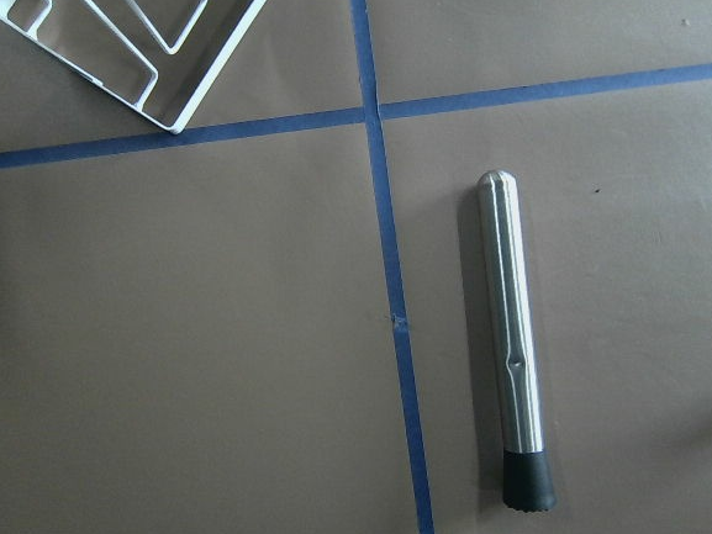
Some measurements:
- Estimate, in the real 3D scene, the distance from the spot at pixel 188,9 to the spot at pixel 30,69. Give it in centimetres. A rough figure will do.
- 10 centimetres
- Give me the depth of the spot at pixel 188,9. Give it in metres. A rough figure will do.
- 0.35 metres
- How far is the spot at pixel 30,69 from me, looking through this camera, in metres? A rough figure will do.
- 0.35 metres
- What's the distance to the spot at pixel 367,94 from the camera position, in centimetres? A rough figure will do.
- 36 centimetres
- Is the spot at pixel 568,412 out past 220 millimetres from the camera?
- yes
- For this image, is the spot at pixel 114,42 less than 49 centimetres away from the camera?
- yes
